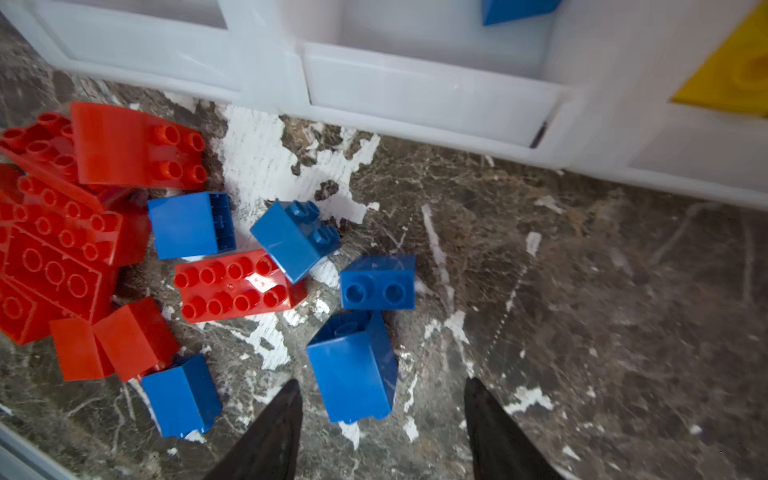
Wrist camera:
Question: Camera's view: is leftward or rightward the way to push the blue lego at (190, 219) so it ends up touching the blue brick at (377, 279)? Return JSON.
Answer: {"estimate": "rightward"}

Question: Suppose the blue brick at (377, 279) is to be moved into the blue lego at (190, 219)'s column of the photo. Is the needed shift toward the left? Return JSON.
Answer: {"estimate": "yes"}

